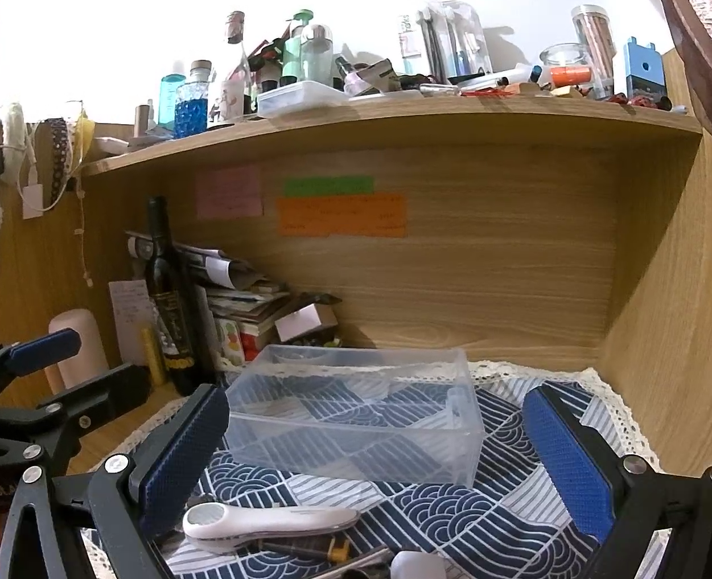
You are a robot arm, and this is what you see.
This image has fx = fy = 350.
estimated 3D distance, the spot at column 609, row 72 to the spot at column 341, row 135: 13.0 inches
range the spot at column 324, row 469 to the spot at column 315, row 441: 1.6 inches
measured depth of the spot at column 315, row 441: 11.9 inches
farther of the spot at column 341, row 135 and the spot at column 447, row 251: the spot at column 447, row 251
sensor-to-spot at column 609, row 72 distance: 10.6 inches
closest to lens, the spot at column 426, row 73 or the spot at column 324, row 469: the spot at column 324, row 469
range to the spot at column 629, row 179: 13.4 inches
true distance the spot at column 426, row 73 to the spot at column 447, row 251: 10.0 inches
